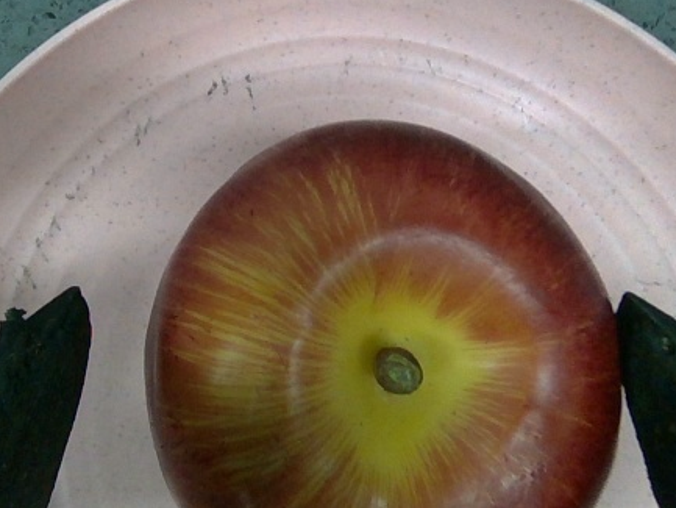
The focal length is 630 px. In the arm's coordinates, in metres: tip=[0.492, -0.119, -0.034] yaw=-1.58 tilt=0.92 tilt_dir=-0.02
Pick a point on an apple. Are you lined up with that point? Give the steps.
Apple: pixel (383, 377)
Going straight down, the gripper lands at: (349, 313)
Gap right in the image ≈ 0.003 m
Gap up in the image ≈ -0.012 m
Image right, in the arm's axes = (cos(yaw), sin(yaw)) = (cos(-1.58), sin(-1.58)) = (-0.009, -1.000)
Image up, in the arm's axes = (-sin(yaw), cos(yaw)) = (1.000, -0.009)
Move = gap right * image right + gap up * image up = 0.003 * (-0.009, -1.000) + (-0.012) * (1.000, -0.009) = (-0.012, -0.003) m
New position = tip + move = (0.492, -0.119) + (-0.012, -0.003) = (0.480, -0.122) m
Distance to move = sqrt((-0.012)^2 + (-0.003)^2) = 0.012 m
Lined up (within 0.02 m)? 0.012 < 0.02, so yes
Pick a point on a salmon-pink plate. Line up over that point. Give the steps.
Salmon-pink plate: pixel (77, 174)
Going straight down, the gripper lands at: (349, 313)
Gap right in the image ≈ -0.060 m
Gap up in the image ≈ 0.041 m
Image right, in the arm's axes = (cos(yaw), sin(yaw)) = (cos(-1.58), sin(-1.58)) = (-0.009, -1.000)
Image up, in the arm's axes = (-sin(yaw), cos(yaw)) = (1.000, -0.009)
Move = gap right * image right + gap up * image up = -0.060 * (-0.009, -1.000) + 0.041 * (1.000, -0.009) = (0.042, 0.060) m
New position = tip + move = (0.492, -0.119) + (0.042, 0.060) = (0.534, -0.059) m
Distance to move = sqrt(0.042^2 + 0.060^2) = 0.073 m
Lined up before moving (within 0.02 m)? 0.073 >= 0.02, so no
